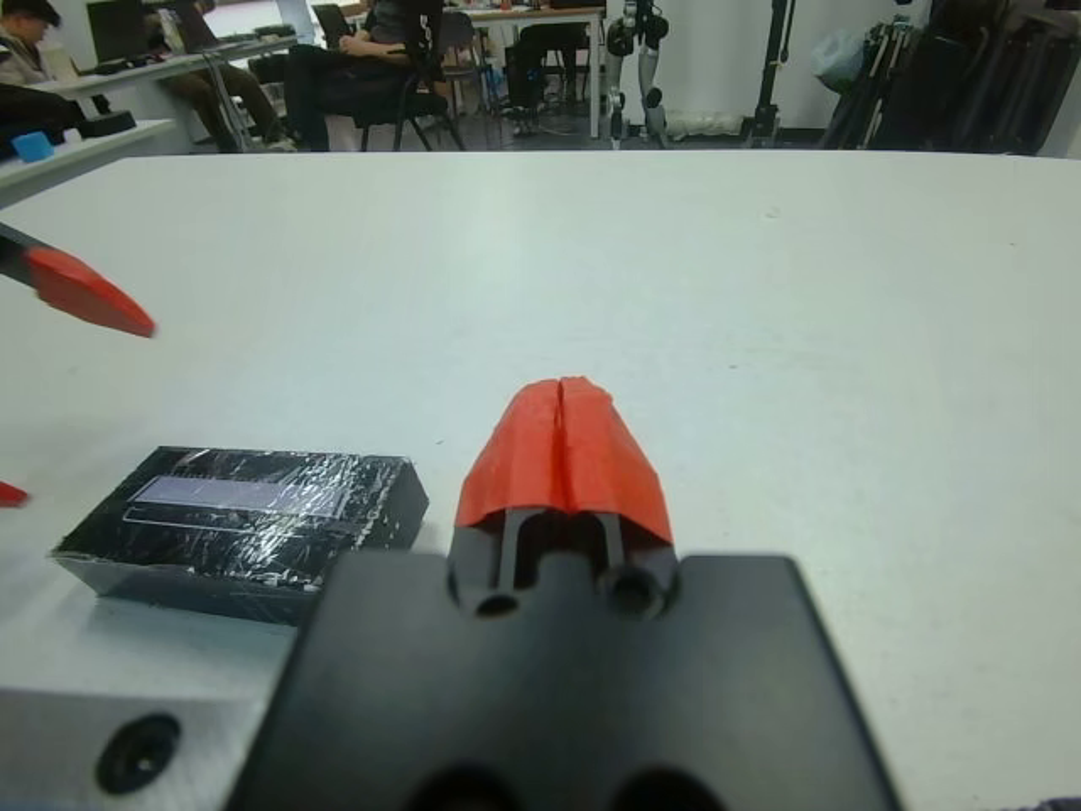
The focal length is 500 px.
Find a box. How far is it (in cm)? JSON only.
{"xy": [233, 533], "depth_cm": 16.1}
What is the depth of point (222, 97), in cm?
280.9
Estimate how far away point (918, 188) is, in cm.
43.9
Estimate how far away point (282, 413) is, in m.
0.248
